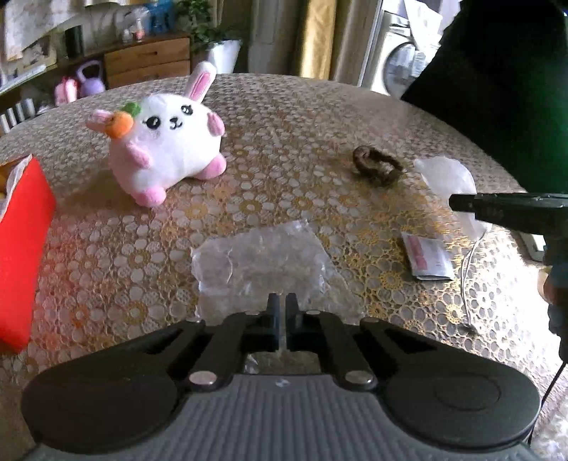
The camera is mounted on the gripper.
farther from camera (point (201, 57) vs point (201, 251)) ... Point (201, 57)
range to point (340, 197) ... 26.1cm
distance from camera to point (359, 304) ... 18.4cm
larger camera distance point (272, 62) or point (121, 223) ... Point (272, 62)
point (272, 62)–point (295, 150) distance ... 146.6cm
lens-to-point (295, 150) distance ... 31.0cm
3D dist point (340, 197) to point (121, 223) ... 21.1cm
